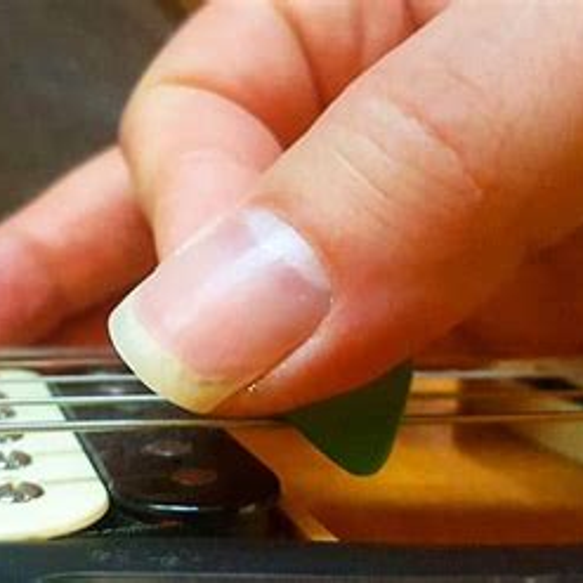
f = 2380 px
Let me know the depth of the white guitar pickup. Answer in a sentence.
The white guitar pickup sits about 9.0 inches away.
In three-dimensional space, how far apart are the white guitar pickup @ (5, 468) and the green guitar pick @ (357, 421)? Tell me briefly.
Looks like 1.4 inches.
